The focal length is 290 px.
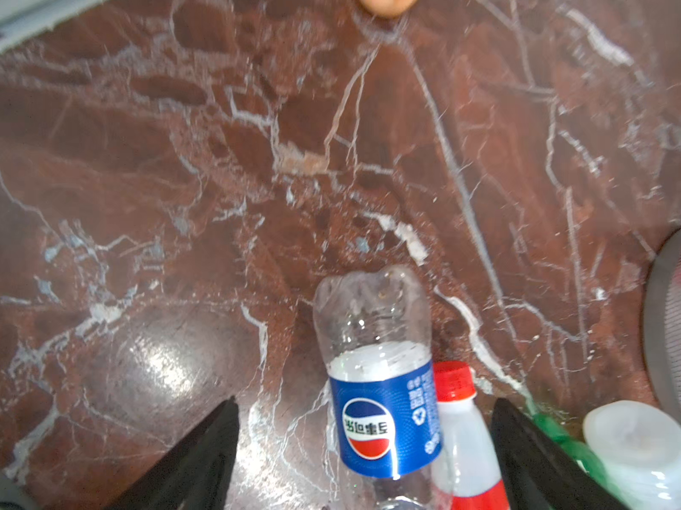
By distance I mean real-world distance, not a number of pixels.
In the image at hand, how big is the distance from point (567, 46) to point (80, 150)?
14.93 inches

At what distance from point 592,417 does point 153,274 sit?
1.029ft

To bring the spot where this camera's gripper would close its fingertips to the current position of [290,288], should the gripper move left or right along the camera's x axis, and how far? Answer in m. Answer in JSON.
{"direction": "left", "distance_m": 0.037}

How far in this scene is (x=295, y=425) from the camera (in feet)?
0.584

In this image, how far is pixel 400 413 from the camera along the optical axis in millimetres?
131

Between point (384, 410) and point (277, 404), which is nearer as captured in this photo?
point (384, 410)

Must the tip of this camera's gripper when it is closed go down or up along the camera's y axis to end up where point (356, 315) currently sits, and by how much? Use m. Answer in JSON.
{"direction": "up", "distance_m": 0.023}

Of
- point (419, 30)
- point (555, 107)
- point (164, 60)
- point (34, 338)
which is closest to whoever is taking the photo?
point (34, 338)

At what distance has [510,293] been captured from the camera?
0.705 ft

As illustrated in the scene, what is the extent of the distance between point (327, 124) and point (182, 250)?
117 millimetres

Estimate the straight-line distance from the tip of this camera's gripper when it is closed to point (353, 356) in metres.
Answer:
0.041

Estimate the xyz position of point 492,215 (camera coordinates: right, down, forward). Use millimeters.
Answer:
(121, -29, 217)

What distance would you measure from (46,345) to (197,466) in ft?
0.460

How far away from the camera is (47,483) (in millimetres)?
155

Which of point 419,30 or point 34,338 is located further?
point 419,30

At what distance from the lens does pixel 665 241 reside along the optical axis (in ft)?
0.833

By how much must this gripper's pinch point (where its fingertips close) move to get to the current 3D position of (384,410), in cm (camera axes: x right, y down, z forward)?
(1.4, 1.6, 3.7)

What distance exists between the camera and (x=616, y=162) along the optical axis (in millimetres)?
248

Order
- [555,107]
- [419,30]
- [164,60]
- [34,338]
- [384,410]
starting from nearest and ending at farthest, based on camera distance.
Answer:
[384,410] < [34,338] < [164,60] < [419,30] < [555,107]

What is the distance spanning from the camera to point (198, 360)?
171 mm

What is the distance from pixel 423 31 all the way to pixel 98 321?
0.915 ft

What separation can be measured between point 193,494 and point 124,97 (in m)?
0.191

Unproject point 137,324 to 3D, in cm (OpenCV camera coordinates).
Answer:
(-11.0, 3.6, 16.7)

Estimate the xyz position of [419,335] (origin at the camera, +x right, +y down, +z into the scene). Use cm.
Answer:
(4.0, 3.7, 14.0)

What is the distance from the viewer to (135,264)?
6.65 inches

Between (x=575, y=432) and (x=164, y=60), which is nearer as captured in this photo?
(x=164, y=60)

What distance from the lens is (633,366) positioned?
9.24 inches
